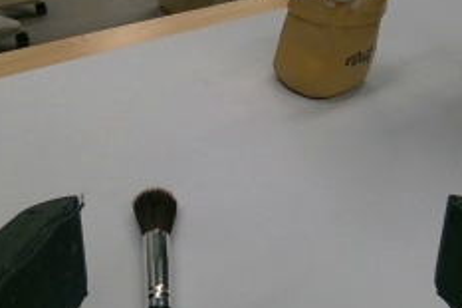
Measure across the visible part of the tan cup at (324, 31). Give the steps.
Actual size ~ 7.5 cm
Edge pixels: (283, 21), (376, 44)
Size in pixels = sqrt((376 - 283)**2 + (44 - 21)**2) = 96 px
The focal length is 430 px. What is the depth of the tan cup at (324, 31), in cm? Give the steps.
Depth = focal length * actual size / size in pixels = 430 * 7.5 / 96 = 33.6 cm
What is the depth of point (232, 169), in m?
0.286
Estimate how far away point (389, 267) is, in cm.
23.1
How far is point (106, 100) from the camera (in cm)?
34.6
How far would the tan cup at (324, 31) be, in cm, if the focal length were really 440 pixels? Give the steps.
Depth = focal length * actual size / size in pixels = 440 * 7.5 / 96 = 34.4 cm
